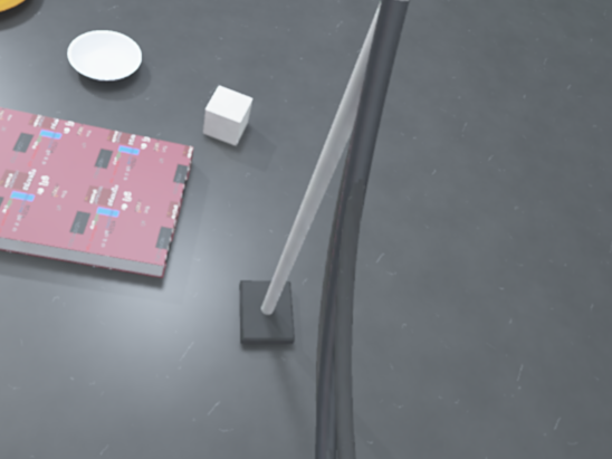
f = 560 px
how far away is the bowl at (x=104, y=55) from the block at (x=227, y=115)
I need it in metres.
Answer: Roughly 0.206 metres.
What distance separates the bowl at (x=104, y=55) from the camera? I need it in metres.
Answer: That's 0.737 metres.
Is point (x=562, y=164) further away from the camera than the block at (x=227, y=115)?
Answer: Yes
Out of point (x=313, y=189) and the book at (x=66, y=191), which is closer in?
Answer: Point (x=313, y=189), by the look of it.
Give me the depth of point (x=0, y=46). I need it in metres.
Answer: 0.710 metres.
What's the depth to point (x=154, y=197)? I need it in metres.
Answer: Close to 0.610 metres.
